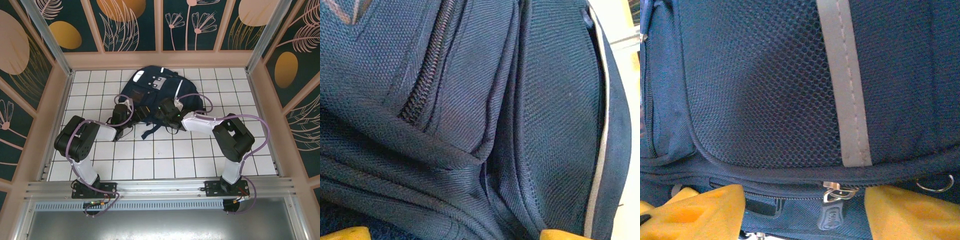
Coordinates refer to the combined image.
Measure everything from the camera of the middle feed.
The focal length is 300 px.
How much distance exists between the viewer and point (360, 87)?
0.084m

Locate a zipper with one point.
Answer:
(436, 49)

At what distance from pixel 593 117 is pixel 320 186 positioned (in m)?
0.176

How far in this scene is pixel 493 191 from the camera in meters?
0.123

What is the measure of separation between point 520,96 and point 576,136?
58mm

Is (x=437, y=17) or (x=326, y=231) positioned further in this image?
(x=437, y=17)

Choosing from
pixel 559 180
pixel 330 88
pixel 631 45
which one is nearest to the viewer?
pixel 330 88

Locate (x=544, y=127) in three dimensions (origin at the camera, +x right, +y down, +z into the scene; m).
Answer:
(0.031, 0.004, 0.151)

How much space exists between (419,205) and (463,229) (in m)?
0.022

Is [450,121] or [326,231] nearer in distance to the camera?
[326,231]

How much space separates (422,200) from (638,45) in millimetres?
783

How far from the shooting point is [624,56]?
76.8 cm

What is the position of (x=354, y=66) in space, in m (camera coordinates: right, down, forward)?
(-0.036, -0.016, 0.084)

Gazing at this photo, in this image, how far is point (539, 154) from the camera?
0.467ft

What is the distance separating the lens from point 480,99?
0.399 ft

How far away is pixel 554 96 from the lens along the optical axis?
167mm

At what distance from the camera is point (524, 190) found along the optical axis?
0.410ft

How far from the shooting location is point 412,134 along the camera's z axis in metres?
0.090
